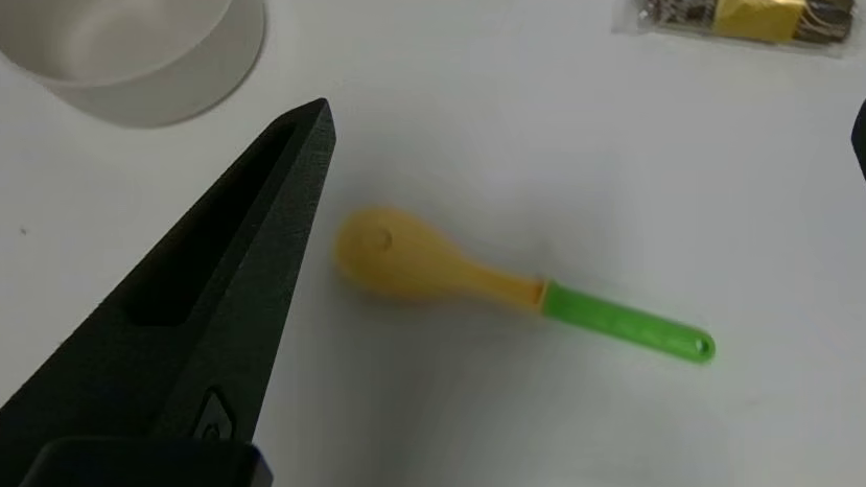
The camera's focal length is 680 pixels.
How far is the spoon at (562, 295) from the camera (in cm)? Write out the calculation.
True size ≈ 16.6 cm
Edge pixels: (336, 239), (705, 331)
Size in pixels = sqrt((705 - 336)^2 + (331 - 239)^2) = 380 px
Depth = focal length * true size / size in pixels = 680 * 16.6 / 380 = 29.7 cm
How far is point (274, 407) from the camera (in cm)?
27.9
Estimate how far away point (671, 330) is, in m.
0.294
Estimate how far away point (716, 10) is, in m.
0.348
